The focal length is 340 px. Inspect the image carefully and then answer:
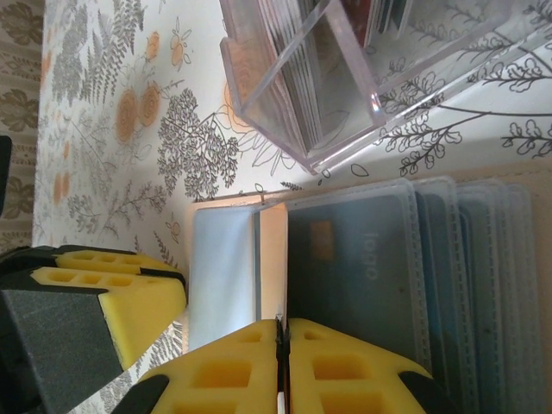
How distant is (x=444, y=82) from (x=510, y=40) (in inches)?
0.63

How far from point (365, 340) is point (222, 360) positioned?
0.046 metres

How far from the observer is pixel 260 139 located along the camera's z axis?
5.57 inches

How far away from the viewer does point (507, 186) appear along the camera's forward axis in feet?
0.253

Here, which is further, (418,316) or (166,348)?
(166,348)

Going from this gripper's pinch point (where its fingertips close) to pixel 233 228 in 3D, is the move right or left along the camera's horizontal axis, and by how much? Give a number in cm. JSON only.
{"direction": "left", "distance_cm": 2.1}

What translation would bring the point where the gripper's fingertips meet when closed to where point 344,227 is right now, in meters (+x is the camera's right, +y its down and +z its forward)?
(0.019, -0.029, 0.011)

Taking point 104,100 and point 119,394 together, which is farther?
point 104,100

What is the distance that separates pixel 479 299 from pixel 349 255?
3.5 centimetres

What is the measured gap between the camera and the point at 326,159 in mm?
117

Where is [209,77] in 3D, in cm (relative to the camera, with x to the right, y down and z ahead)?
(-3.6, -6.6, 17.2)

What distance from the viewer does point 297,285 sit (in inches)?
4.57

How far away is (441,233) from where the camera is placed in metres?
0.085

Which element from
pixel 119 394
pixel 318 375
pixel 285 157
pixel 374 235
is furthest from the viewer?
pixel 119 394

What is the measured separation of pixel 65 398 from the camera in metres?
0.134

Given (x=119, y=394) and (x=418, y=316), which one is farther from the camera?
(x=119, y=394)

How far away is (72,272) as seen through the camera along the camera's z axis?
14.8cm

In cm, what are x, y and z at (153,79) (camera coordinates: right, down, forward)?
(-8.1, -8.3, 21.9)

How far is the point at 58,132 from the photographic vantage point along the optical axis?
40.9 cm

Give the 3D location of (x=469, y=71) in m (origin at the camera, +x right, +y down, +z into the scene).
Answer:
(0.049, -0.035, 0.085)

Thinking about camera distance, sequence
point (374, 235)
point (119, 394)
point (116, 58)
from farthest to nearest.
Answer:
point (116, 58) → point (119, 394) → point (374, 235)

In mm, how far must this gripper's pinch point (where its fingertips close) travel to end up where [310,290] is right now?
22

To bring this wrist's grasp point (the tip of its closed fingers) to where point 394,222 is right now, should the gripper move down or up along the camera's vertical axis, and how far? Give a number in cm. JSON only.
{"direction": "up", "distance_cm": 3.1}

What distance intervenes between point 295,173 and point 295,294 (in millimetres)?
44

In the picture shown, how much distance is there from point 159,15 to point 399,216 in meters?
0.211

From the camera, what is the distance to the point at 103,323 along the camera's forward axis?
134mm

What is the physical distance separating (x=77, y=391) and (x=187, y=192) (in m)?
0.100
